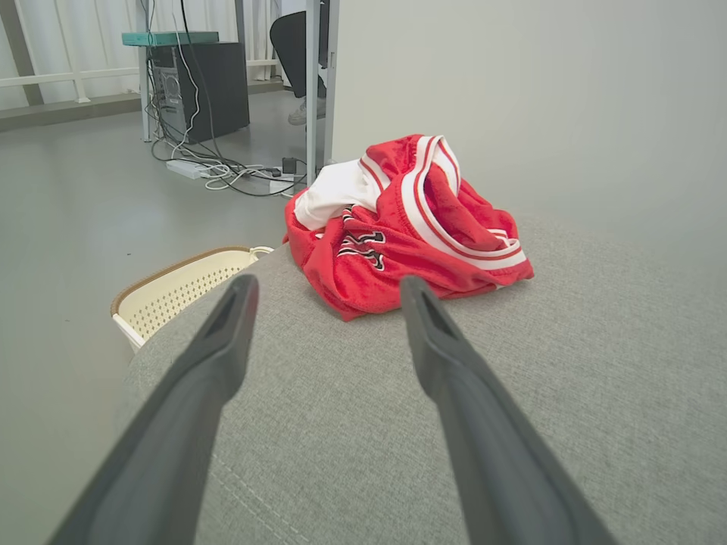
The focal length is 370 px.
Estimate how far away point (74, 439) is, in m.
0.53
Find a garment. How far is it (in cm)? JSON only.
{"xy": [390, 220], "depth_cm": 29.7}
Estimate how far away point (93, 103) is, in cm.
182.2
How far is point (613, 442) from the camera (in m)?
0.20
